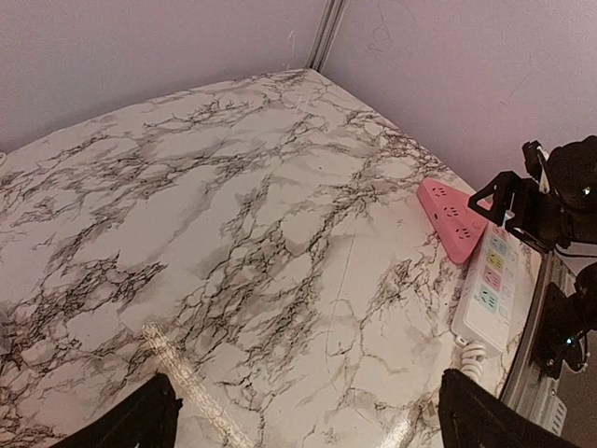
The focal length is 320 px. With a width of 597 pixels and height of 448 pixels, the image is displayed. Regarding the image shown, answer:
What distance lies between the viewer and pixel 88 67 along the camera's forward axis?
0.366 meters

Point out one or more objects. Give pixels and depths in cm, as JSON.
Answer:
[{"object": "strip", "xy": [490, 289], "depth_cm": 37.6}]

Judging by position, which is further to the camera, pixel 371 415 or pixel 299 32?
pixel 299 32

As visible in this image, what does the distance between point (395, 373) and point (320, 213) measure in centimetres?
22.2

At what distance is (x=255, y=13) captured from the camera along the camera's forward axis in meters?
0.521

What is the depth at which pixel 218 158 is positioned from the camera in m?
0.433

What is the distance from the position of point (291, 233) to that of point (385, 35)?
0.533 metres

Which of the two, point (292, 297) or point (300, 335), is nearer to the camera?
point (300, 335)

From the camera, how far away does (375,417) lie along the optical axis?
0.267m

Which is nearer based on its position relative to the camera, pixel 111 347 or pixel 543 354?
pixel 111 347

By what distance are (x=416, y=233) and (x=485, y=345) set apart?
0.191m

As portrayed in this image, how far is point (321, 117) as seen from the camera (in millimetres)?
582

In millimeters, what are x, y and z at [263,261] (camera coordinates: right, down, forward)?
(-45, 35, 347)

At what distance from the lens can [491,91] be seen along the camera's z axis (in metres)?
0.508

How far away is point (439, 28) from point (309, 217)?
19.37 inches

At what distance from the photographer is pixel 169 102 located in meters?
0.492

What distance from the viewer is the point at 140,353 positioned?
24.7 cm

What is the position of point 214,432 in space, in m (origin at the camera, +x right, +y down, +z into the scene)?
(-0.077, 0.172, 0.224)
